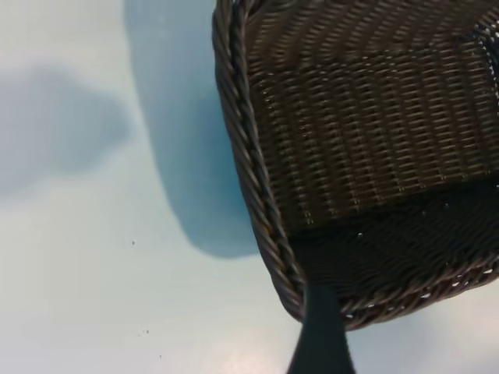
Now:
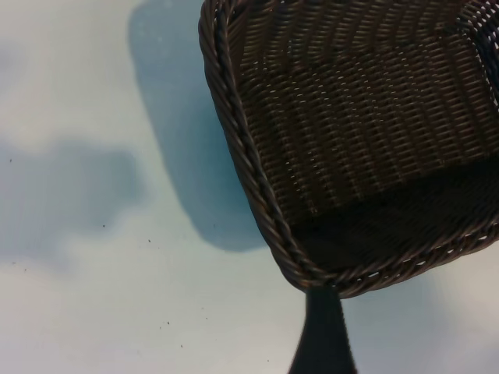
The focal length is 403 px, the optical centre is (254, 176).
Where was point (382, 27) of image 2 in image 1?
[400, 30]
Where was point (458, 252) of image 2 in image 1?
[464, 286]
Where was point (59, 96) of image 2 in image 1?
[42, 74]
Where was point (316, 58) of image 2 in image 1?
[327, 56]
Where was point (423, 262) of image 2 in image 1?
[428, 294]
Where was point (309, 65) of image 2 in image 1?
[319, 62]
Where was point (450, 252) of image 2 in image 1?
[455, 285]
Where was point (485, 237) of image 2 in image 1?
[490, 271]
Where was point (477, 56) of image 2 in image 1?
[490, 68]
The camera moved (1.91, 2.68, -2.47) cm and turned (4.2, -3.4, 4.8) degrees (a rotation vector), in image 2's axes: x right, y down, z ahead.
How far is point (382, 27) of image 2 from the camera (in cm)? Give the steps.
In image 1: (400, 30)
Lens distortion: small
With the camera's turn undone = (400, 30) rotated by (-4.2, 3.4, -4.8) degrees = (412, 47)
Disparity in x = 412 - 382 = 30 px
Pixels from centre = 412 - 254 = 158 px
Depth = (focal length * move right - pixels from centre * move ahead) / disparity = (403 * 1.91 - 158 * (-2.47)) / 30 = (769.73 - (-390.26)) / 30 = 1159.99 / 30 = 38.7 cm
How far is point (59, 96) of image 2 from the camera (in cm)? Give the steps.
In image 1: (42, 74)
Lens distortion: small
With the camera's turn undone = (42, 74) rotated by (-4.2, 3.4, -4.8) degrees = (68, 124)
Disparity in y = 124 - 96 = 28 px
Pixels from centre = 124 - 176 = -52 px
Depth = (focal length * move down - pixels from centre * move ahead) / disparity = (403 * 2.68 - (-52) * (-2.47)) / 28 = (1080.04 - 128.44) / 28 = 951.6 / 28 = 34.0 cm
